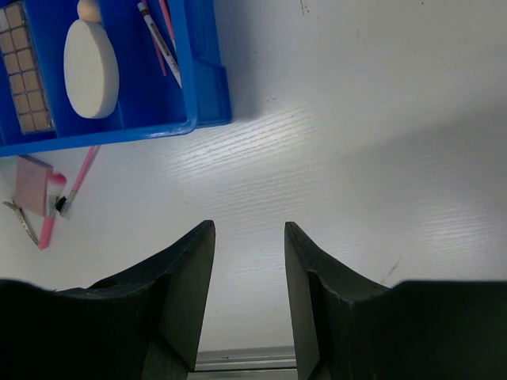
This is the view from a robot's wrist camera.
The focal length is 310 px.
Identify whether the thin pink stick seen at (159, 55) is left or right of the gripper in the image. left
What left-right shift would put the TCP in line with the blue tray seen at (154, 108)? left 107 mm
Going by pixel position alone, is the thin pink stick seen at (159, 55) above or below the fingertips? above
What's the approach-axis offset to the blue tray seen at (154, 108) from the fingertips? about 190 mm
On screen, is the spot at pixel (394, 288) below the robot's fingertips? yes
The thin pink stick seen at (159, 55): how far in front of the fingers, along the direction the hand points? about 224 mm
